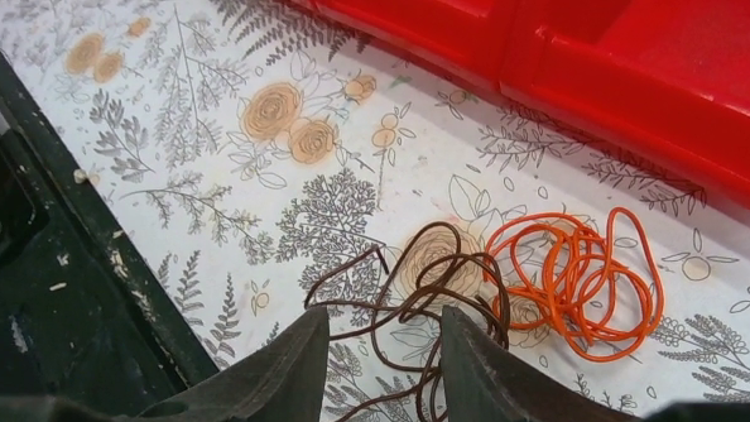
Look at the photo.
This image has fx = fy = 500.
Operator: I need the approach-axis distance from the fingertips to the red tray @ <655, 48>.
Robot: about 0.125 m
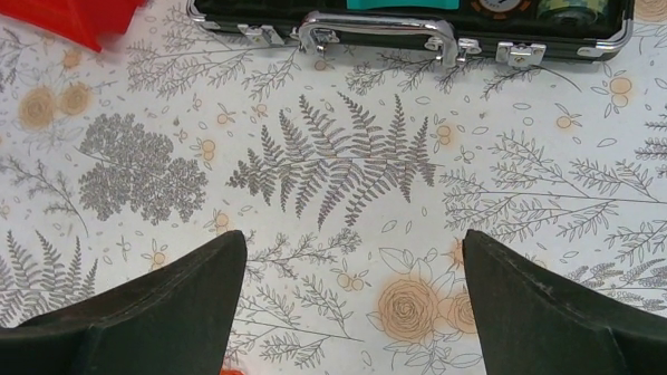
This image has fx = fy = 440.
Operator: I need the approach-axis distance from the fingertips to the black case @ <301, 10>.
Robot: about 0.203 m
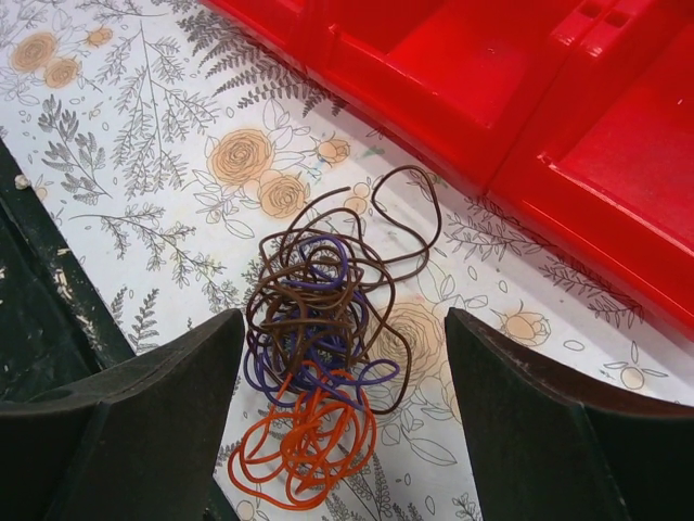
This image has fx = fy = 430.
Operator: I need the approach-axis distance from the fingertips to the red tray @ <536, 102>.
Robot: about 0.072 m
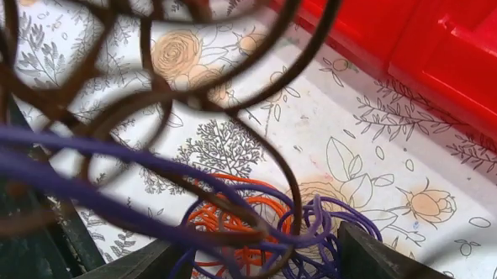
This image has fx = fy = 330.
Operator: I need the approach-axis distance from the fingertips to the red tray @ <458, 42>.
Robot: about 0.041 m
